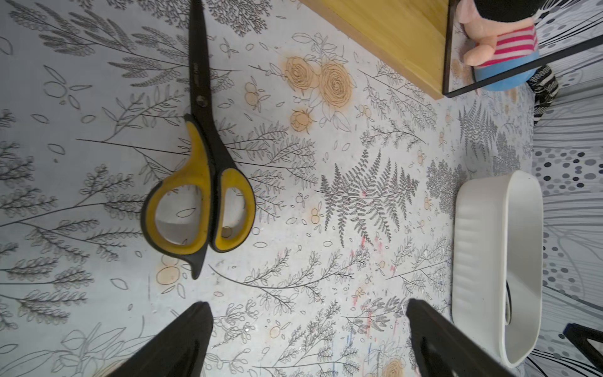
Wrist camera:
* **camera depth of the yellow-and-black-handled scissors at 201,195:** 140 mm
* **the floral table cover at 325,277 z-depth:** 201 mm
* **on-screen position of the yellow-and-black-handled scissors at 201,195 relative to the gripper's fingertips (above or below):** above
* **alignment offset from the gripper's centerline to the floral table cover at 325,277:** right by 20 mm, down by 72 mm
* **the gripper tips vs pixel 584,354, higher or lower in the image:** higher
